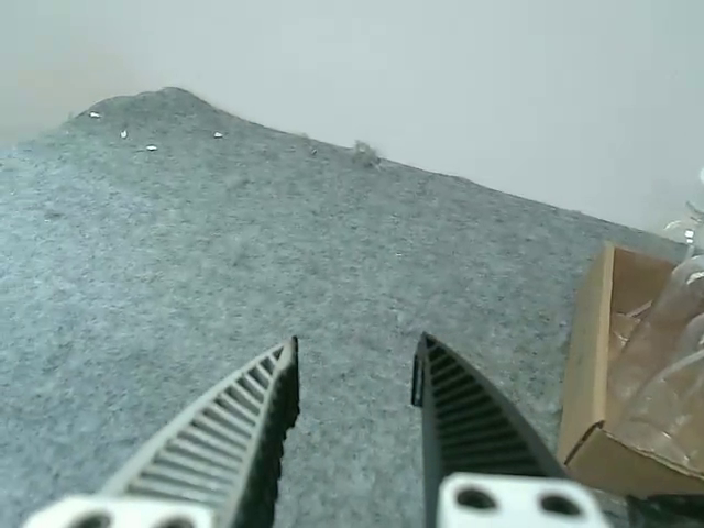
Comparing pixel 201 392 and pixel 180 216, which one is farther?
pixel 180 216

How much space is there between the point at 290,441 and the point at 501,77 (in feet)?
1.167

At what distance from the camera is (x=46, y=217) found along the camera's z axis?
0.415m

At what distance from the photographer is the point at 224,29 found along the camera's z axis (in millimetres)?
529

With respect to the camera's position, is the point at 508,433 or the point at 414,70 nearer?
the point at 508,433

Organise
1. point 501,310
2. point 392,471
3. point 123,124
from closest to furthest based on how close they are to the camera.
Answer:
1. point 392,471
2. point 501,310
3. point 123,124

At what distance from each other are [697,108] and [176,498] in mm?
465

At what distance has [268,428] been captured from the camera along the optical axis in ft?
0.322

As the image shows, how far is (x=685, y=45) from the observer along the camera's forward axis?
0.372 meters

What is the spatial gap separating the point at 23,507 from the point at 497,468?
24.6 cm

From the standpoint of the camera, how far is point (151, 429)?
0.267m

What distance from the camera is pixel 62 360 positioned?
11.87 inches

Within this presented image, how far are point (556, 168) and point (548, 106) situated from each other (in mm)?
60

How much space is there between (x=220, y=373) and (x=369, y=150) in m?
0.318

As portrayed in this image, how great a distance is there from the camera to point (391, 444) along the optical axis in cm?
26.6

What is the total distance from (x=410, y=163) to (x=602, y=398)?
34.2 centimetres

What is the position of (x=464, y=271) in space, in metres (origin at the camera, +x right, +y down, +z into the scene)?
(0.090, 0.003, 0.390)

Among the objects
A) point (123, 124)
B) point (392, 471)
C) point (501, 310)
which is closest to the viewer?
point (392, 471)

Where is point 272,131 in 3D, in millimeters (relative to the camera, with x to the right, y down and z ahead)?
(-86, -150, 551)

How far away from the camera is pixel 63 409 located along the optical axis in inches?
10.85

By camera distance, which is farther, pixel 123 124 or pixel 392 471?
pixel 123 124

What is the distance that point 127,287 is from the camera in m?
0.353

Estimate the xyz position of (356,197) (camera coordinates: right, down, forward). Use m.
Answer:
(0.006, -0.064, 0.460)
